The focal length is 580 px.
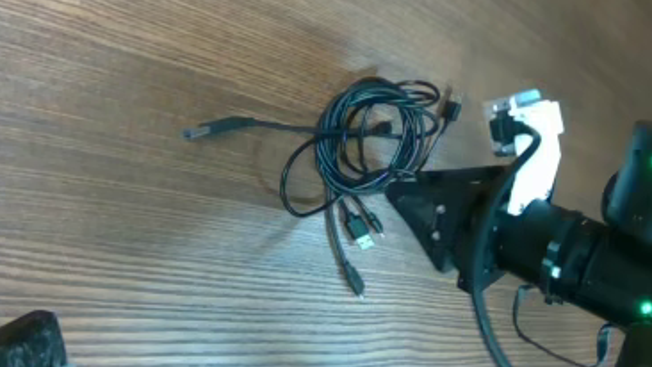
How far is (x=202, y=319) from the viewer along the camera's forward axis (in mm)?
416

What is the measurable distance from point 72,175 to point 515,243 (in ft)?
0.909

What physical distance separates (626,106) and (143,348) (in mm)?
627

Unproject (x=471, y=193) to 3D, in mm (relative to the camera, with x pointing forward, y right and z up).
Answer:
(383, 97, -6)

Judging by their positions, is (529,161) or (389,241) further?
(389,241)

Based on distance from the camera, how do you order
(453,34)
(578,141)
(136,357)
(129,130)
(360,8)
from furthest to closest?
(578,141), (453,34), (360,8), (136,357), (129,130)

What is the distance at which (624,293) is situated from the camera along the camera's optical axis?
0.330 m

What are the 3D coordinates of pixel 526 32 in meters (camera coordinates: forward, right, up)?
(0.569, 0.203, 0.152)

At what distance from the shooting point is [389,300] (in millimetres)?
524

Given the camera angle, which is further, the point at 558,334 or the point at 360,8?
the point at 558,334

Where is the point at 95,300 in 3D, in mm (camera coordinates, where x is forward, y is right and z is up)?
(369, -143, -72)

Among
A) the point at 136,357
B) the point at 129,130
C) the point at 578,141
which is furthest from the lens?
the point at 578,141

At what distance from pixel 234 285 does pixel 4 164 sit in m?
0.173

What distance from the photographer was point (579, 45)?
2.059ft

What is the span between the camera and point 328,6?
16.77 inches

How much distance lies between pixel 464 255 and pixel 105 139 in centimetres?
23.9

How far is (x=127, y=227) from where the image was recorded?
37.1cm

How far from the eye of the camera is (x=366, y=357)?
521mm

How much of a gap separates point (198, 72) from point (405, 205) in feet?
0.583

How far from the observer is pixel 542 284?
36.7 centimetres

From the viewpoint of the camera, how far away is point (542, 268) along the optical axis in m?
0.362

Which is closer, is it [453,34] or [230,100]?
[230,100]

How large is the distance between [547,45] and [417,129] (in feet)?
0.706
